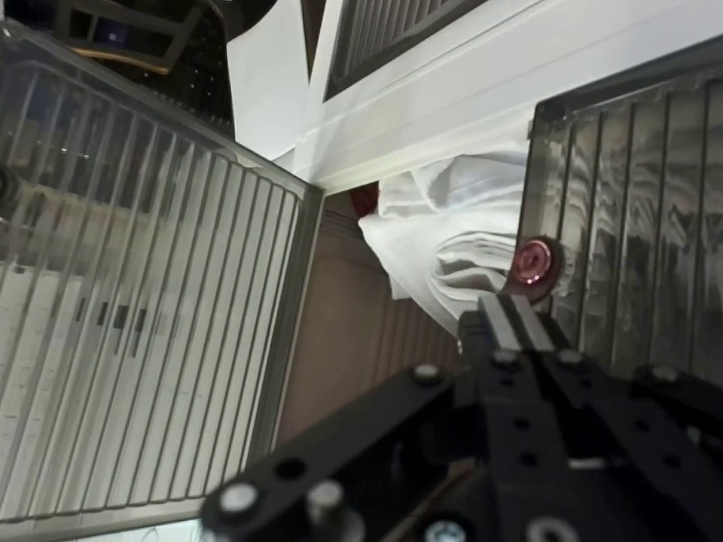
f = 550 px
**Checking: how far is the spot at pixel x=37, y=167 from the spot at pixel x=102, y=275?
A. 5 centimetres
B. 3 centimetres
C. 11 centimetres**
A

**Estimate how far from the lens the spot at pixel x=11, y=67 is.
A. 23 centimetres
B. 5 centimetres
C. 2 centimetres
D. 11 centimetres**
A

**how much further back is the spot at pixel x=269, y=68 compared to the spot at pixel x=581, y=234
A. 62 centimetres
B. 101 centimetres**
B

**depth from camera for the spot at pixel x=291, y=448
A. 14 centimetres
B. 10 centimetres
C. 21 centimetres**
B

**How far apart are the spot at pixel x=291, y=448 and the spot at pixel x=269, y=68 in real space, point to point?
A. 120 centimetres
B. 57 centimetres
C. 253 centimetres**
A

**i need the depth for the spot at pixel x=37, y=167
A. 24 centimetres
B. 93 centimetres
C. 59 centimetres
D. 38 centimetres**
A

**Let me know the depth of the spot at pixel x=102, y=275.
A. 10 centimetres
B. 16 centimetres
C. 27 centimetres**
C

